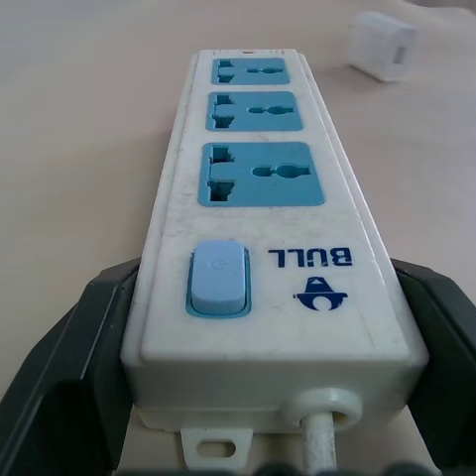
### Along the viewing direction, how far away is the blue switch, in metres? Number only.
0.077

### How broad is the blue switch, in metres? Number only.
0.012

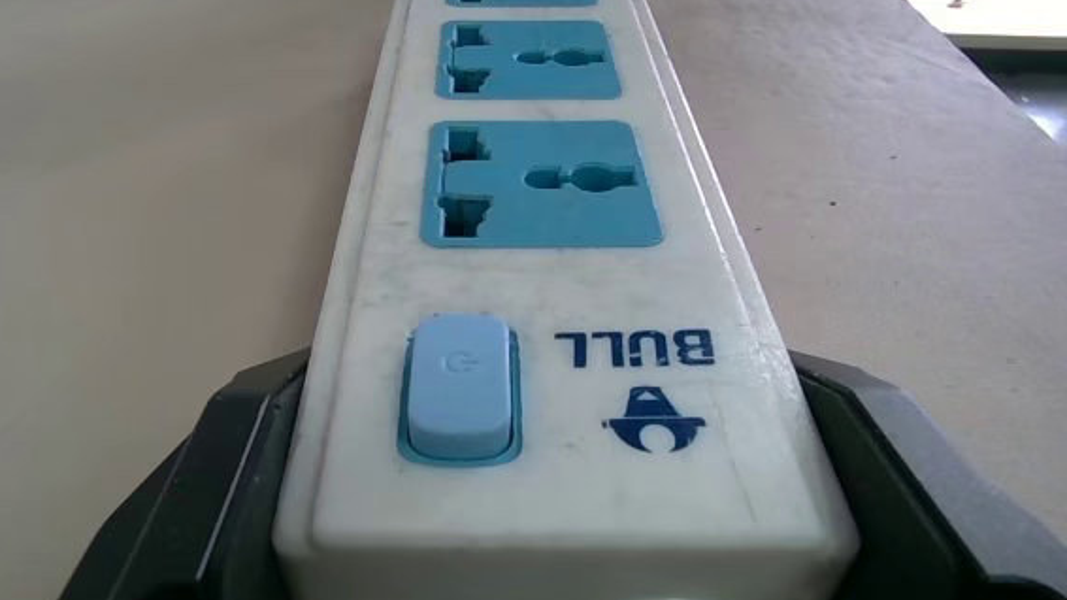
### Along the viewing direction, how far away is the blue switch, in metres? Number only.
0.078

